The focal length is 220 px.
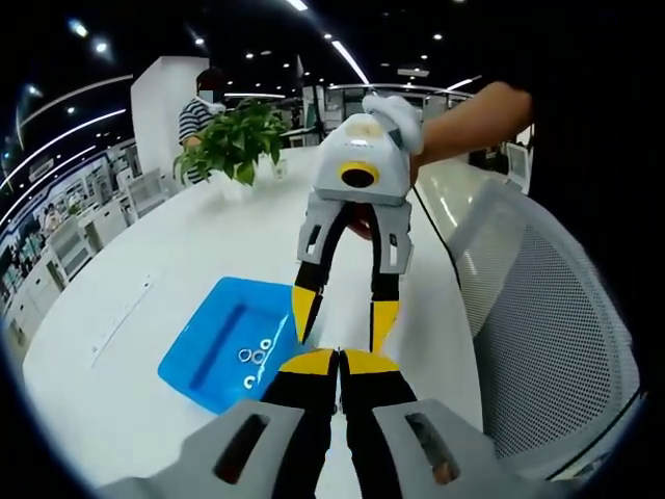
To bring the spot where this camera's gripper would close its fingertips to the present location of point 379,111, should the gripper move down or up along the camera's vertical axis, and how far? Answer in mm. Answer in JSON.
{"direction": "up", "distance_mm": 162}

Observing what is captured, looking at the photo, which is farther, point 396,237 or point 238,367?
point 238,367

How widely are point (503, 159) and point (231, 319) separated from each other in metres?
5.000

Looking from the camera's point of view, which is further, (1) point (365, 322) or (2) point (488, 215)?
(2) point (488, 215)

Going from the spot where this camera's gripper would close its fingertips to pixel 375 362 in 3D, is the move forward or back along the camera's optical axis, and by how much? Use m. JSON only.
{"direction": "back", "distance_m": 0.026}

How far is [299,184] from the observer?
0.775 metres

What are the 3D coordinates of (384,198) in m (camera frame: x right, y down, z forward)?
(0.038, -0.042, 0.170)

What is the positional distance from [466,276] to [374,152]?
320 millimetres

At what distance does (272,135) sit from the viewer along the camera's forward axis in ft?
1.921

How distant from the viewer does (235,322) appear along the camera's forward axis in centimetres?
26.9

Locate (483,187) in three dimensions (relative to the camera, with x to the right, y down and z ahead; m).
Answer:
(0.272, -0.117, 0.332)

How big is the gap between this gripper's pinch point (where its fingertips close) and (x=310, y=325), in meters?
0.071

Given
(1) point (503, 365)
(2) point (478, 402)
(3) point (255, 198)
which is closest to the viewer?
(2) point (478, 402)

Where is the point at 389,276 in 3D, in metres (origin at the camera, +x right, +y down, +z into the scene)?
(0.042, 0.021, 0.174)

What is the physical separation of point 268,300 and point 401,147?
235 mm

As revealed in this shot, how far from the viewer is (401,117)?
5.14 inches

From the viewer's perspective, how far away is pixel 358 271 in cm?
35.4

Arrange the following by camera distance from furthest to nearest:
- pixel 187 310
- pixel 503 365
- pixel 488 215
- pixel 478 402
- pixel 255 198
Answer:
pixel 255 198 > pixel 488 215 > pixel 187 310 > pixel 503 365 > pixel 478 402

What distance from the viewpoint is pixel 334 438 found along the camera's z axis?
5.88 inches

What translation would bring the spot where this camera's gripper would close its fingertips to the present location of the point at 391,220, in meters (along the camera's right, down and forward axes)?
(0.042, -0.084, 0.066)

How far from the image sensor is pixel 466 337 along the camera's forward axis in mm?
229

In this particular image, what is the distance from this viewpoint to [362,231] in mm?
218

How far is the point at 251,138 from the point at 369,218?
0.544 meters

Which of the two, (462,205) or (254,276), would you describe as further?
(462,205)

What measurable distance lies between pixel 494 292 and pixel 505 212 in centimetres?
13.4

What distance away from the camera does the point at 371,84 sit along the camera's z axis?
487.0 centimetres

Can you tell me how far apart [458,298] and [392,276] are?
180 mm
